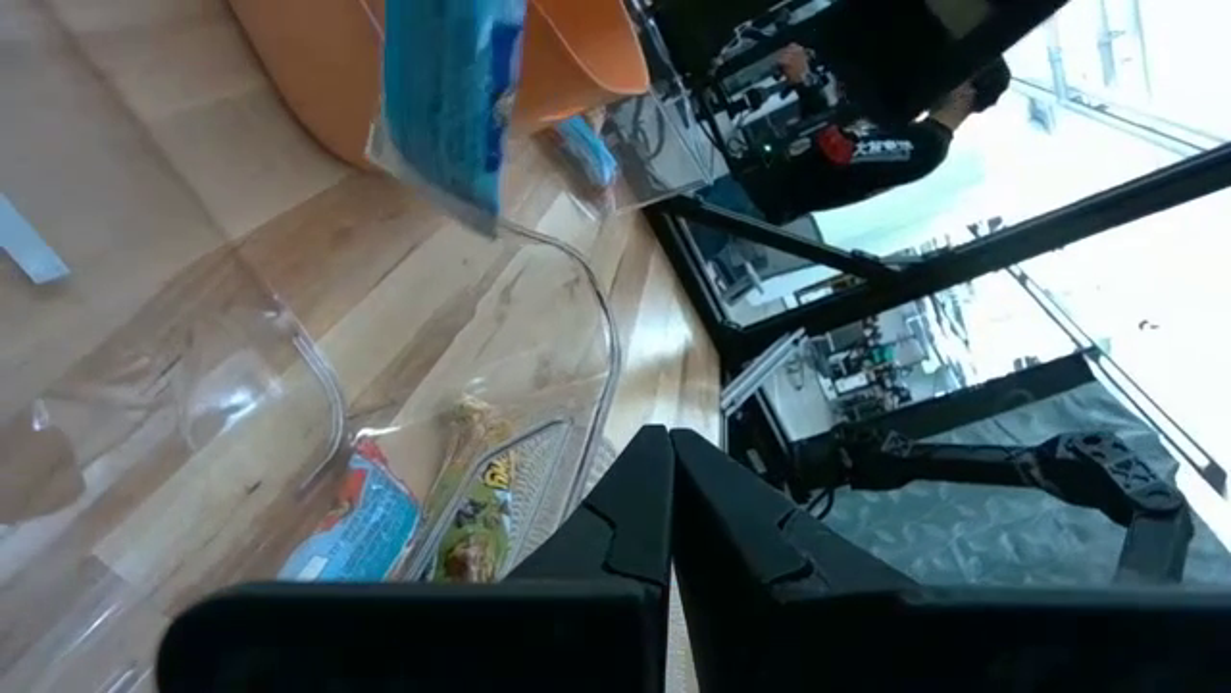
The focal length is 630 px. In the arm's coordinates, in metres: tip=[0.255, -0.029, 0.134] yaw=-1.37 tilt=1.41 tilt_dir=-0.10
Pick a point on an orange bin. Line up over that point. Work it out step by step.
Orange bin: pixel (314, 37)
Going straight down, the gripper lands at: (190, 636)
Gap right in the image: about -0.086 m (as if seen from straight overhead; perspective puts the point's pixel right of the landing spot)
Gap up in the image: about 0.179 m
Image right, in the arm's axes = (cos(yaw), sin(yaw)) = (cos(-1.37), sin(-1.37)) = (0.199, -0.980)
Image up, in the arm's axes = (-sin(yaw), cos(yaw)) = (0.980, 0.199)
Move = gap right * image right + gap up * image up = -0.086 * (0.199, -0.980) + 0.179 * (0.980, 0.199) = (0.158, 0.120) m
New position = tip + move = (0.255, -0.029) + (0.158, 0.120) = (0.413, 0.091) m
Length of the move = sqrt(0.158^2 + 0.120^2) = 0.198 m
Lined up before the move (within 0.02 m)? 0.198 >= 0.02, so no
